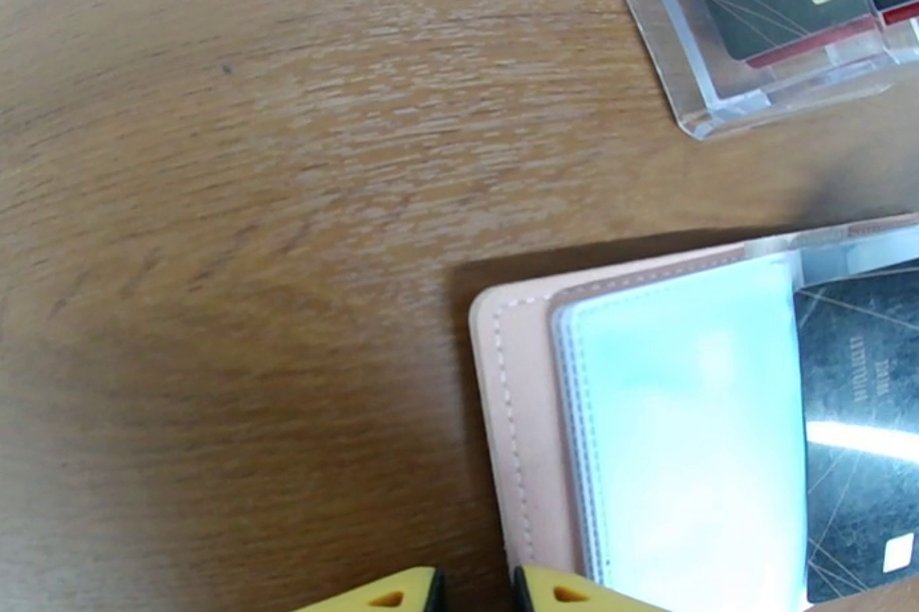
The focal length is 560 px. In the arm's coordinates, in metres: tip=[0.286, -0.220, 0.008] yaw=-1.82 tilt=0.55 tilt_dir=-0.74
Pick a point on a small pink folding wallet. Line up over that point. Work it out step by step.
Small pink folding wallet: pixel (511, 415)
Going straight down, the gripper lands at: (497, 571)
Gap right in the picture: about 0.001 m
Gap up in the picture: about 0.030 m
Picture right, in the arm's axes = (cos(yaw), sin(yaw)) = (cos(-1.82), sin(-1.82)) = (-0.247, -0.969)
Picture up, in the arm's axes = (-sin(yaw), cos(yaw)) = (0.969, -0.247)
Move = gap right * picture right + gap up * picture up = 0.001 * (-0.247, -0.969) + 0.030 * (0.969, -0.247) = (0.029, -0.008) m
Target = tip + move = (0.286, -0.220) + (0.029, -0.008) = (0.315, -0.228) m
Length of the move = sqrt(0.029^2 + (-0.008)^2) = 0.030 m
Lined up already (within 0.02 m)? 0.030 >= 0.02, so no
